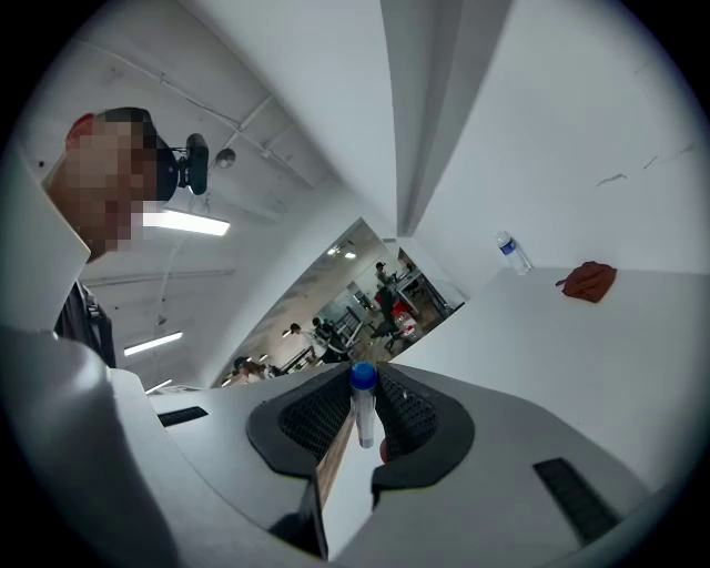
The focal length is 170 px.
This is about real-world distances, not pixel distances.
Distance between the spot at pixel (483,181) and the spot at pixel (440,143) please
20.3 cm
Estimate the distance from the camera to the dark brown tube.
No dark brown tube in view, so I can't say.
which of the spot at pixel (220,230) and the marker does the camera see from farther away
the spot at pixel (220,230)
